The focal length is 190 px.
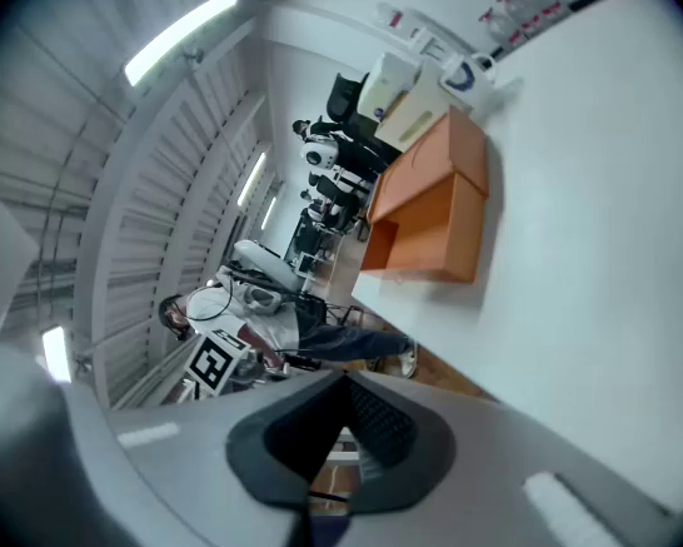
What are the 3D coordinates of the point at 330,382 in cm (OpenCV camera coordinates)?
(-0.6, 5.6, 8.8)

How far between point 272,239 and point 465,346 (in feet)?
14.491

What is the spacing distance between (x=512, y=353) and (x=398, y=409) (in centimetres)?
15.4

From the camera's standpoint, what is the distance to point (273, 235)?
4.152 m

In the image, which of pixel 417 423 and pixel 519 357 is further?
pixel 519 357

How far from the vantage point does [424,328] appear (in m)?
0.252

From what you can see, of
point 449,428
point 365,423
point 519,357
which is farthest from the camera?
point 519,357

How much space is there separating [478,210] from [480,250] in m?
0.055

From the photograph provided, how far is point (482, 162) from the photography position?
219 millimetres

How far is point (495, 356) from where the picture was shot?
14.4 cm

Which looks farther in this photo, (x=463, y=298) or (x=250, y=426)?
(x=463, y=298)

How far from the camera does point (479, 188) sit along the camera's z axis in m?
0.211

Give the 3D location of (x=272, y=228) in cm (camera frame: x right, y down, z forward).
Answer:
(-157.9, -102.8, 414.1)

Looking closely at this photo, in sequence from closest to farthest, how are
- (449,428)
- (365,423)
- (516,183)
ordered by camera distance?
(449,428) → (365,423) → (516,183)

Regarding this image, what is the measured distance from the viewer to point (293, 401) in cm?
6.9

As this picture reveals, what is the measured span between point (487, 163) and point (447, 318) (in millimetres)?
244

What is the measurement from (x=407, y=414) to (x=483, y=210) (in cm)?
26.7

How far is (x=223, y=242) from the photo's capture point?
3.767 meters

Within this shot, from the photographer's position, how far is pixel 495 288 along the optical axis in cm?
16.9

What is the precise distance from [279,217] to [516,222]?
446.7 cm

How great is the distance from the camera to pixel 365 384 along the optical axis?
8.3 cm

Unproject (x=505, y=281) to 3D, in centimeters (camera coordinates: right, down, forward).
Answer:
(17.4, 0.6, 16.0)
